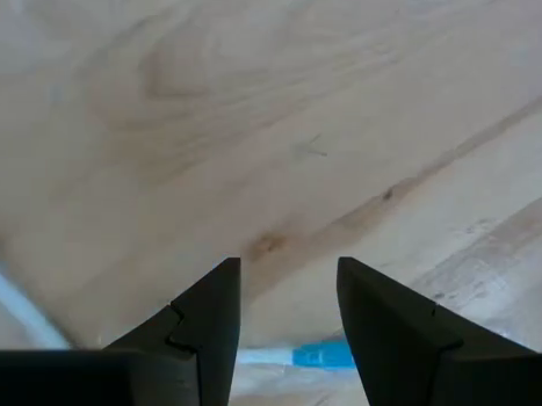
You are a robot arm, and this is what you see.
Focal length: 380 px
The blue toothbrush handle at (318, 356) is at a depth of 7 inches.
Relative to the end effector, the blue toothbrush handle at (318, 356) falls on the right.
